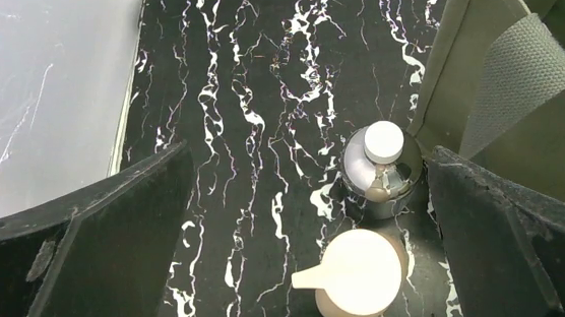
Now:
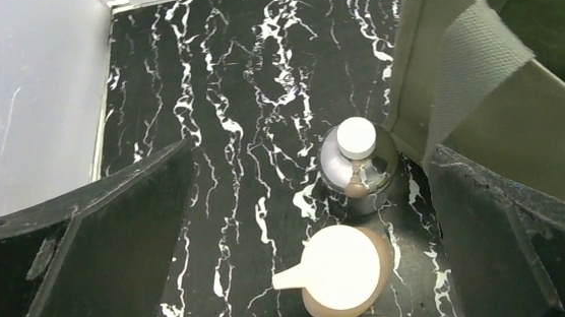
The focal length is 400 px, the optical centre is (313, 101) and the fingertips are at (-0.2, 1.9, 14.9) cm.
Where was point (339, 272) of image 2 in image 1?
[359, 277]
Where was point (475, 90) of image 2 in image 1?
[518, 106]
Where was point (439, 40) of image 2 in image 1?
[484, 50]
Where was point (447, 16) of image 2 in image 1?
[493, 27]
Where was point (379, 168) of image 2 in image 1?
[403, 174]
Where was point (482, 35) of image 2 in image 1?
[531, 49]
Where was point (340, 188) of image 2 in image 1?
[361, 190]
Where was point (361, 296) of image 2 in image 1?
[380, 303]
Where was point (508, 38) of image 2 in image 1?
[559, 54]
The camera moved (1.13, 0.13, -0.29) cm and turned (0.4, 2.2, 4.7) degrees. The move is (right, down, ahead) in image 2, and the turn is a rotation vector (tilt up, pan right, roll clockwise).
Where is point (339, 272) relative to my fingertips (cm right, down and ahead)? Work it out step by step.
Match in image 1: (359, 277)
Lens distortion: small
Without the rotation = (359, 277) rotated by (-0.4, -2.2, -4.7) degrees = (358, 276)
Disparity in x = 358 - 339 = 19 px
Pixels from centre = 358 - 313 = 45 px
Depth = (focal length * move right - pixels from centre * move ahead) / disparity = (400 * 1.13 - 45 * (-0.29)) / 19 = (452 - (-13.05)) / 19 = 465.05 / 19 = 24.5 cm
Right of the camera = (x - centre x) * depth / focal length = (339 - 313) * 24.5 / 400 = 1.6 cm
Down from the camera = (y - centre y) * depth / focal length = (272 - 101) * 24.5 / 400 = 10.5 cm
Offset = (right, down, depth) - fingertips = (1.6, 10.5, 24.5) - (-0.2, 1.9, 14.9) = (1.8, 8.6, 9.6) cm
If I closed now, would that point be between the fingertips? no
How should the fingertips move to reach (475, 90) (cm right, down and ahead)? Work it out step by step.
Match in image 1: (518, 106)
Lens distortion: small
Without the rotation = (518, 106) rotated by (-0.4, -2.2, -4.7) degrees = (499, 93)
Disparity in x = 499 - 475 = 24 px
Pixels from centre = 499 - 313 = 186 px
Depth = (focal length * move right - pixels from centre * move ahead) / disparity = (400 * 1.13 - 186 * (-0.29)) / 24 = (452 - (-53.94)) / 24 = 505.94 / 24 = 21.1 cm
Right of the camera = (x - centre x) * depth / focal length = (475 - 313) * 21.1 / 400 = 8.5 cm
Down from the camera = (y - centre y) * depth / focal length = (90 - 101) * 21.1 / 400 = -0.6 cm
Offset = (right, down, depth) - fingertips = (8.5, -0.6, 21.1) - (-0.2, 1.9, 14.9) = (8.7, -2.5, 6.2) cm
If I closed now, would that point be between the fingertips? no
